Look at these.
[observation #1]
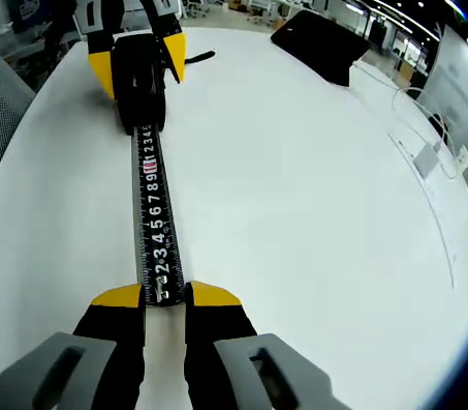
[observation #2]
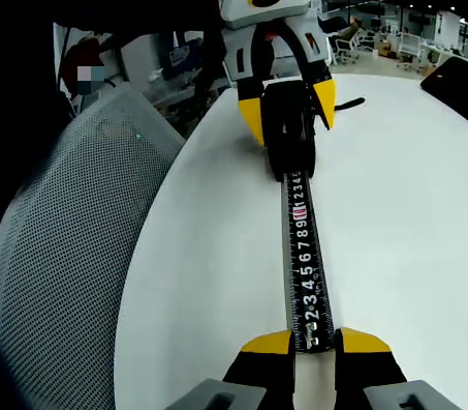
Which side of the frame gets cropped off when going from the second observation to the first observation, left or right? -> Left
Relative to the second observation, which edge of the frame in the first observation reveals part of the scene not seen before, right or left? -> Right
